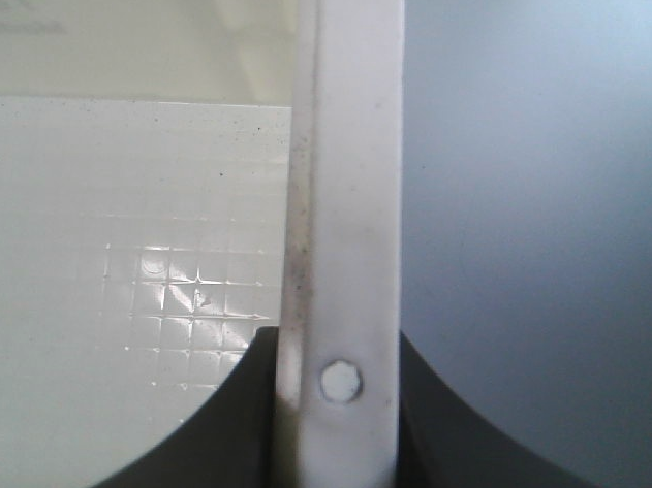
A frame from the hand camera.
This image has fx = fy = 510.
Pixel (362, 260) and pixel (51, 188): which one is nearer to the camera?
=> Pixel (362, 260).
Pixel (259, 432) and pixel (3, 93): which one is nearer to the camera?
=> Pixel (259, 432).
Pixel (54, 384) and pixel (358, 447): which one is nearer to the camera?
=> Pixel (358, 447).
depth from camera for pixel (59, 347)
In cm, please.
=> 29.3 cm.
